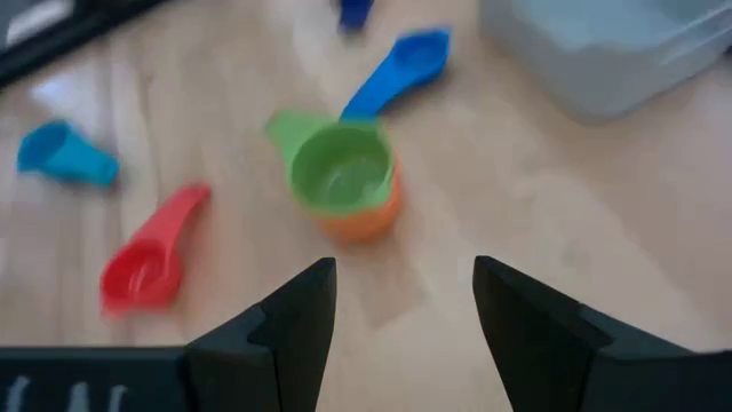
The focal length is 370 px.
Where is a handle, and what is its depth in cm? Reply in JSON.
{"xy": [161, 229], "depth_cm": 31.5}
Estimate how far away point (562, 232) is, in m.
0.259
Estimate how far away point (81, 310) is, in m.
0.329
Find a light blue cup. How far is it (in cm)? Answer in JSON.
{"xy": [57, 153], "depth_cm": 38.2}
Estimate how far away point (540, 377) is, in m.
0.072
